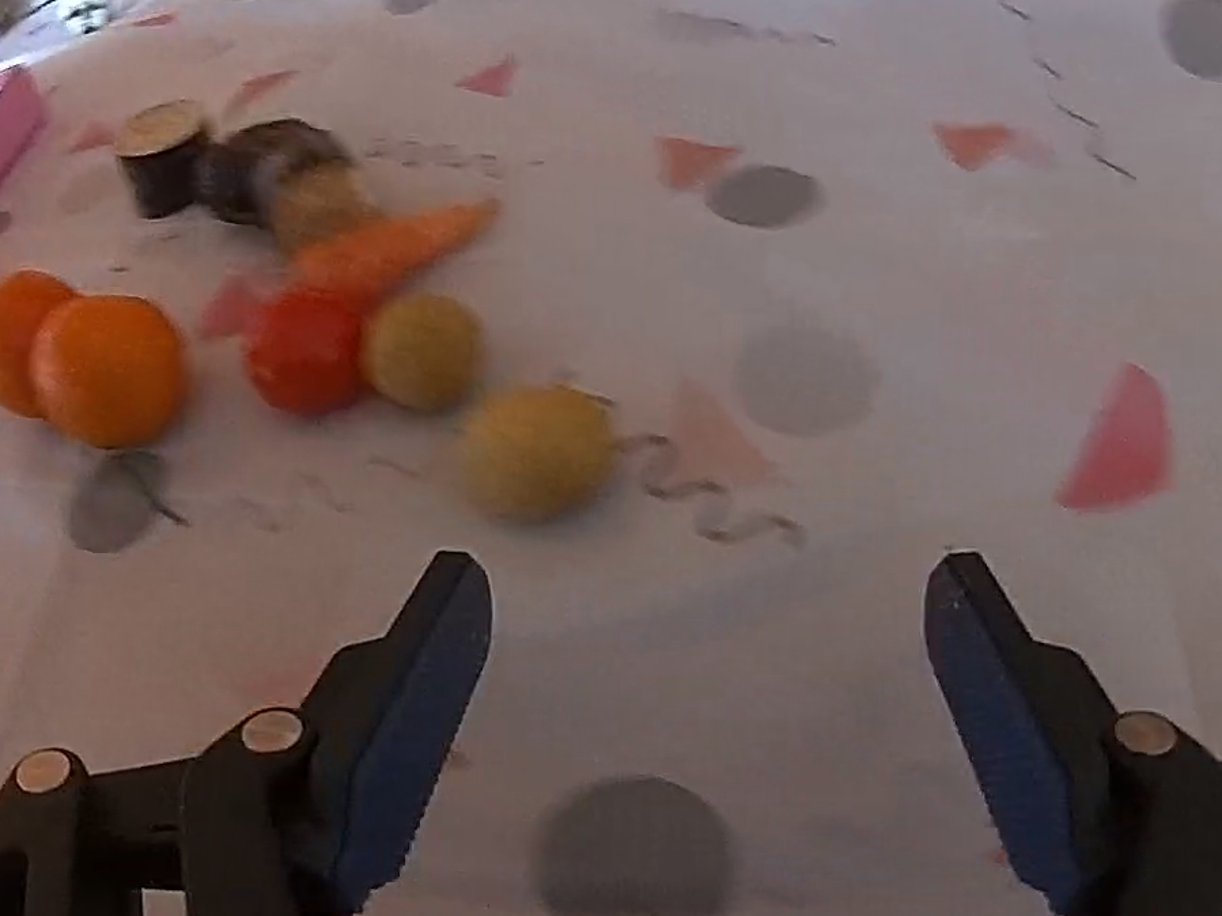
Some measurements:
Taking image rows numbered from the top, is the row of the carrot minus the row of the yellow potato-like fruit seen at (537,450) negative or positive?

Negative

Which side of the red tomato seen at (303,345), left or right from the camera's view, can a gripper come in from sideways with no risk of bumping the yellow potato-like fruit seen at (537,450)?

Left

Would moving the red tomato seen at (303,345) a bit to the left, as the camera sees it, bring it sideways closer to the yellow potato-like fruit seen at (537,450)?

No

Treating the image as a 2D array with row 0 at the bottom, is the yellow potato-like fruit seen at (537,450) in a higher-numbered row than the carrot?

No

